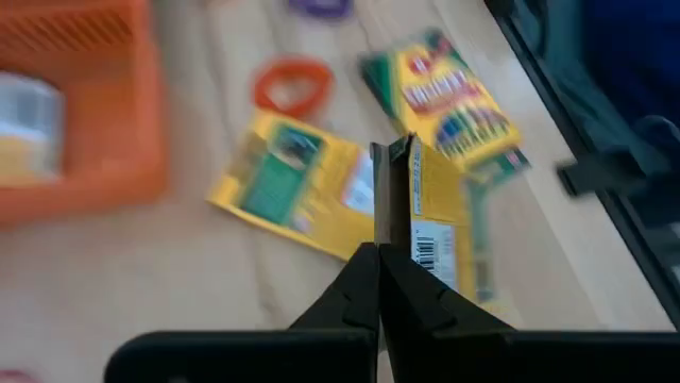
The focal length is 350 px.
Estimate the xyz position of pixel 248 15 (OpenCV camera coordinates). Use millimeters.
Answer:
(-72, -137, 262)

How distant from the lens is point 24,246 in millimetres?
190

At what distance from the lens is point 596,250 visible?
0.22 metres

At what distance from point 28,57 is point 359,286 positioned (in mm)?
255

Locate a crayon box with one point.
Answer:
(438,230)

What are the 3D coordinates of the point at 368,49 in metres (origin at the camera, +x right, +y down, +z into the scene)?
(0.019, -0.110, 0.260)

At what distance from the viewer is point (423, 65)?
24.1 cm

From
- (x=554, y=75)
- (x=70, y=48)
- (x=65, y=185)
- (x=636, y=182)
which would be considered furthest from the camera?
(x=554, y=75)

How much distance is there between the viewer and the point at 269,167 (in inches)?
8.13

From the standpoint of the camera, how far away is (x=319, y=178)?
0.21 metres

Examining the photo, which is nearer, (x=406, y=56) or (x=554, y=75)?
(x=406, y=56)

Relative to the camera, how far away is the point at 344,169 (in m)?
0.21

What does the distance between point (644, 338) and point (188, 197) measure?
0.21m

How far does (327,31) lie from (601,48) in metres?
0.21

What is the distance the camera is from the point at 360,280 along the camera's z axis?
0.258 feet

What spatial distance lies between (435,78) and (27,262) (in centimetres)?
27.0

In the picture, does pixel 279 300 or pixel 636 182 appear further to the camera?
pixel 636 182

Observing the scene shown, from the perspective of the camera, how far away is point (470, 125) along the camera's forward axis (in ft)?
0.74
